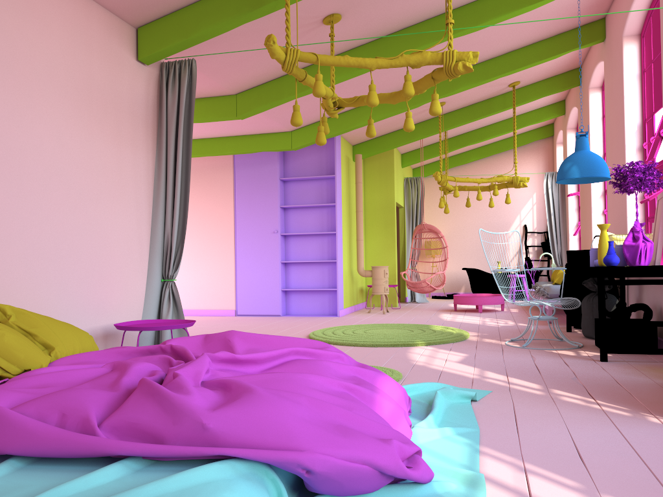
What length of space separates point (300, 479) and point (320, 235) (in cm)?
769

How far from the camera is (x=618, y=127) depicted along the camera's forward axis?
7116 millimetres

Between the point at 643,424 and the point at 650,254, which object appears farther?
the point at 650,254

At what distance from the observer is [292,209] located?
992 cm

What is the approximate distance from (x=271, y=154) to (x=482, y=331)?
4.72 meters

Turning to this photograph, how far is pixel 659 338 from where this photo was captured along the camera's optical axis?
551cm

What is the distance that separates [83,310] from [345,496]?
2909 millimetres

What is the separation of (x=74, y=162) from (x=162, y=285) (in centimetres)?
144

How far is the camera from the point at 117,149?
4.67 m

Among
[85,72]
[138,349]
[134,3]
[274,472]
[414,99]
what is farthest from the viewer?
[414,99]

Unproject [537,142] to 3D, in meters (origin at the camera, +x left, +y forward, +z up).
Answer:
(-4.97, 13.83, 2.73)

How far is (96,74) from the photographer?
14.5ft

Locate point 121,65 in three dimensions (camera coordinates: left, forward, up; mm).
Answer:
(1734, 4739, 1570)

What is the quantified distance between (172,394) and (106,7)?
3746 mm

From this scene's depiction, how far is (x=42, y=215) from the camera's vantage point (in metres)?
3.86

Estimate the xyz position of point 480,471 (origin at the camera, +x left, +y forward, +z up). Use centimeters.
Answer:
(-62, 239, -90)

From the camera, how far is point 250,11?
4.67m

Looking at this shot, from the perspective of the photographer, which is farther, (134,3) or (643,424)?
(134,3)

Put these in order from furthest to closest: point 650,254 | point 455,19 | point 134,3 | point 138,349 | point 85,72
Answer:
1. point 455,19
2. point 650,254
3. point 134,3
4. point 85,72
5. point 138,349

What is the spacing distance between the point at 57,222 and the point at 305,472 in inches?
116

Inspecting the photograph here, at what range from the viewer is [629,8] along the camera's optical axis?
647 centimetres

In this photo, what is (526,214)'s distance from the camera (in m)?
13.9

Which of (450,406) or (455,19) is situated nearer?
(450,406)
